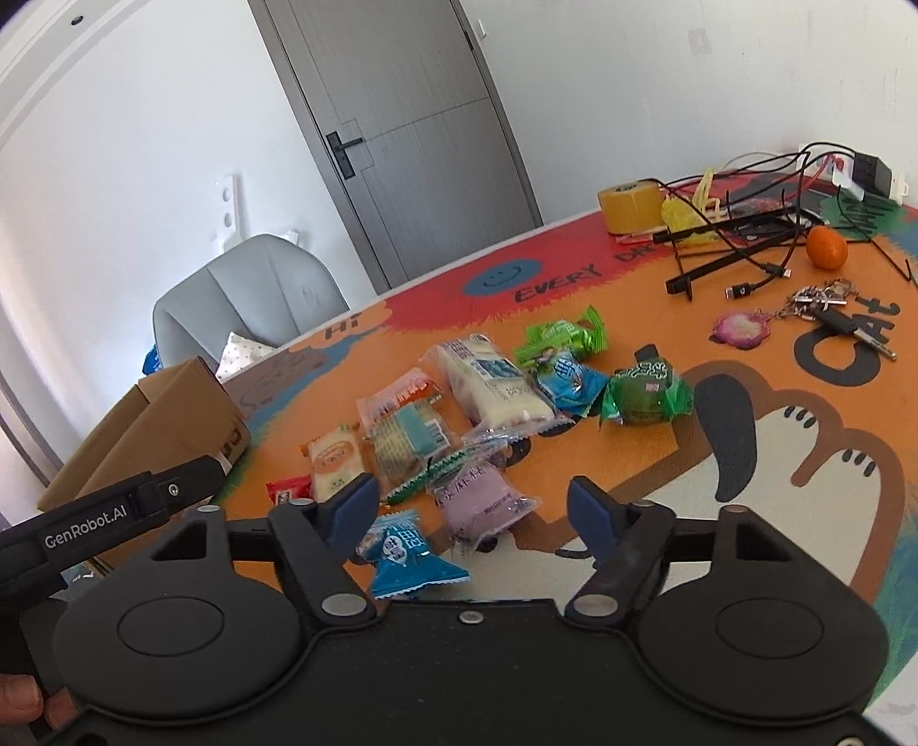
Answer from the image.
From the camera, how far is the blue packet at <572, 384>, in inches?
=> 10in
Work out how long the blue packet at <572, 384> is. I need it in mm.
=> 43mm
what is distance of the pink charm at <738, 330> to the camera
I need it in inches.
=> 10in
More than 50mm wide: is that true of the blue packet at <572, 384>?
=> no
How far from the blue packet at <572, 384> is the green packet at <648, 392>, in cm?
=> 6cm
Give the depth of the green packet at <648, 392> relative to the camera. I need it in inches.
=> 8in
